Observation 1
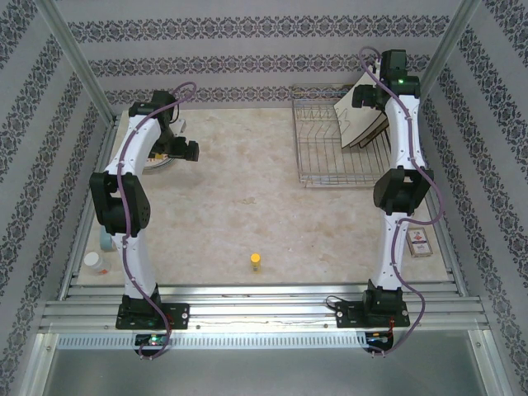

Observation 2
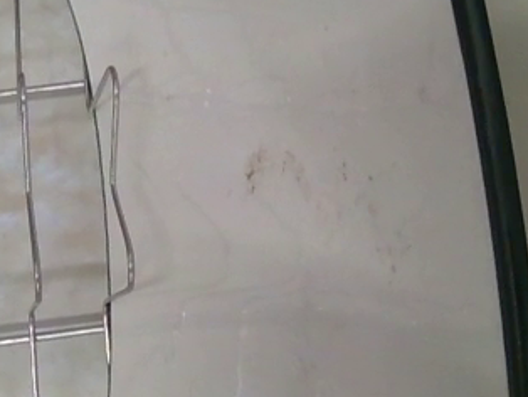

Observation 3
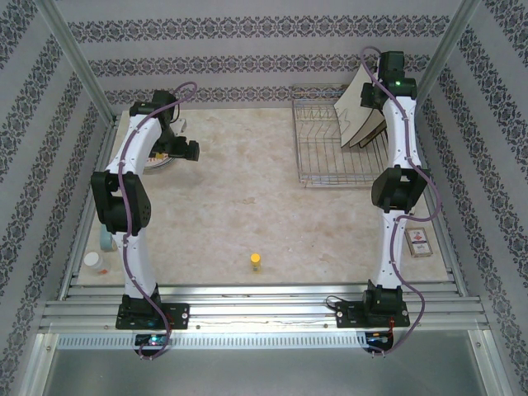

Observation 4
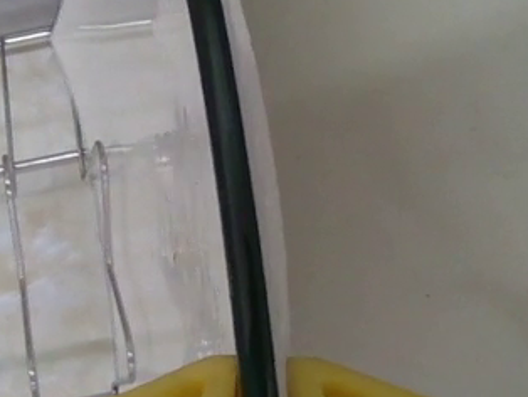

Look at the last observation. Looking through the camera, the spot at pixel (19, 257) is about 30 cm away.
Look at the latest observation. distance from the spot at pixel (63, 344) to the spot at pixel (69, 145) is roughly 9 cm
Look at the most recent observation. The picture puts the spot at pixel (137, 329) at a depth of 30 cm.
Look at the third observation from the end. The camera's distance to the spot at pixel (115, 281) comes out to 31 cm.
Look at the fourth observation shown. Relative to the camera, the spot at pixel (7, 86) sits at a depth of 32 cm.
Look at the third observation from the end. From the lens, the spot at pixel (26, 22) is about 33 cm away.
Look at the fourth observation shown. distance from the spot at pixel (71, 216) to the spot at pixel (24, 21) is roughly 10 cm
